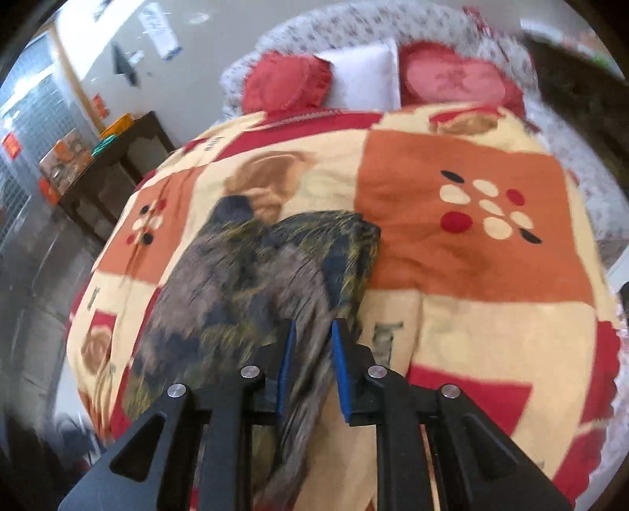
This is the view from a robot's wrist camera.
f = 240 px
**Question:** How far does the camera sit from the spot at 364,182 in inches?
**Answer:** Roughly 10.9 inches

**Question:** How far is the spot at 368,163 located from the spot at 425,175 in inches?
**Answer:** Roughly 2.9 inches

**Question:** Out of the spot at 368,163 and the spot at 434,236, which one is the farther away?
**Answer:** The spot at 368,163

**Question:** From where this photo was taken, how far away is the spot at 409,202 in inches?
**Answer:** Roughly 10.0 inches

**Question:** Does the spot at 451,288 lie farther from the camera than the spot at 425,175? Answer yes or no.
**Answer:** No

